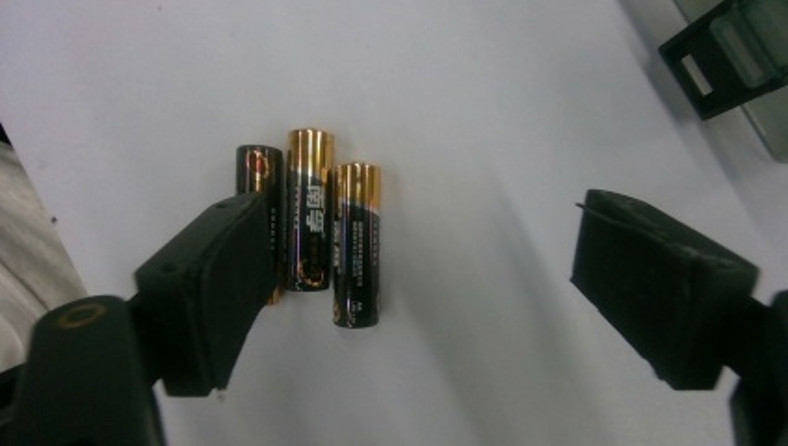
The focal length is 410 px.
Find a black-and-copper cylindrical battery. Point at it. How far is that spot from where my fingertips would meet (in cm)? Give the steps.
Where the fingertips would meet: at (425, 246), depth ≈ 11.2 cm
Black-and-copper cylindrical battery: at (357, 175), depth ≈ 12.1 cm
Ahead = object depth - fingertip depth = 12.1 - 11.2 = 0.9 cm
Right of the fingertips ≈ -1.9 cm
Down from the fingertips ≈ -2.1 cm
Distance = √(ahead² + right² + down²) = √(0.9² + (-1.9)² + (-2.1)²) = 3.0 cm
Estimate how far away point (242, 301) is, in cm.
8.2
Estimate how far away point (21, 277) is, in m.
0.145
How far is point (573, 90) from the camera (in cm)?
12.9
